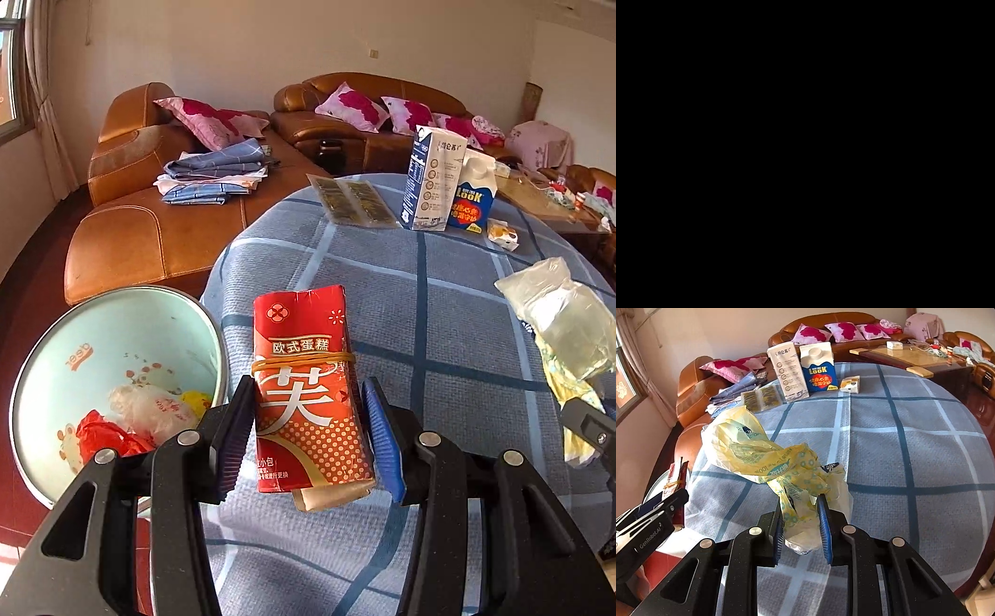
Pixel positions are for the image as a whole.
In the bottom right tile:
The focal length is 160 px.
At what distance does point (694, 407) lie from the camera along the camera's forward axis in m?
1.002

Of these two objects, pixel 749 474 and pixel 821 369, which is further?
pixel 821 369

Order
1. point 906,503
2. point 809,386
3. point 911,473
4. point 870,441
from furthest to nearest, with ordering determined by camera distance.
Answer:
point 809,386, point 870,441, point 911,473, point 906,503

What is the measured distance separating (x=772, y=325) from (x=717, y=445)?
109.14 inches

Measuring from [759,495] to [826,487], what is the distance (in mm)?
116

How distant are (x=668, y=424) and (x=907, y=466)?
2928 mm

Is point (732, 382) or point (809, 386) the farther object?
point (732, 382)

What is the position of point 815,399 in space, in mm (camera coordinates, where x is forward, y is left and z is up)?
(334, -23, 135)

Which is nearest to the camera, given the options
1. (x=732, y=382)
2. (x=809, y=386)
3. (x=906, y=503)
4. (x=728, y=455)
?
(x=728, y=455)

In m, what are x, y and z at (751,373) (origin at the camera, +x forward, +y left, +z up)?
(1.022, 0.387, 0.641)

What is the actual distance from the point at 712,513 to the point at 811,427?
203 mm

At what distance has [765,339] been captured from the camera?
6.542 ft

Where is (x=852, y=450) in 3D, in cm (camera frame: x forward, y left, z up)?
(21.6, -6.3, 1.4)

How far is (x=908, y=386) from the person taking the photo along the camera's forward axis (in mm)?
288

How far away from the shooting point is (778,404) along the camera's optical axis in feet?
1.149

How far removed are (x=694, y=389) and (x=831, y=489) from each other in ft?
4.583

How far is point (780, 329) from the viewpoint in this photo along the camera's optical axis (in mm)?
1946

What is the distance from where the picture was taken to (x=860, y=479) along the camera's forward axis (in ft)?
0.606

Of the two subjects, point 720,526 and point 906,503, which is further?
point 720,526

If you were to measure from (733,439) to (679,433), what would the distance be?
8.917ft

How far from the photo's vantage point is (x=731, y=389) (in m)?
0.979

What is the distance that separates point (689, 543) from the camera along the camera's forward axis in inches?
6.47

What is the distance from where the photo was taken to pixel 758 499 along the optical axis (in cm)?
19.9
